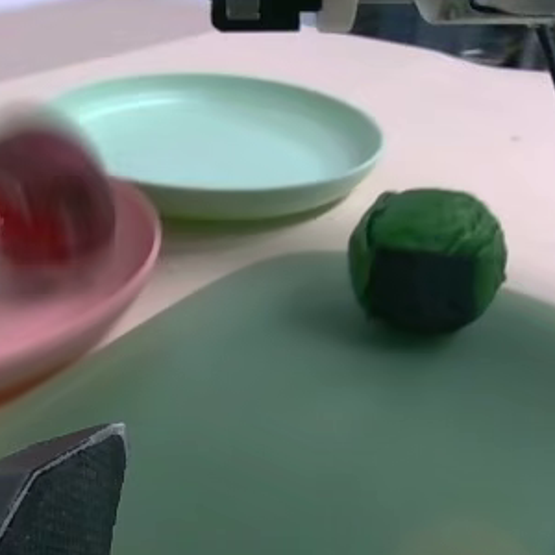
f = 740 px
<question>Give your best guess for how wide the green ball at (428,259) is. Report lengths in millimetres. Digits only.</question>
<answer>57</answer>
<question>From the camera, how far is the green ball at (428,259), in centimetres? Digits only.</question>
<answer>25.6</answer>
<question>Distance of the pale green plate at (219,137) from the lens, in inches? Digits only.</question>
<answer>17.7</answer>
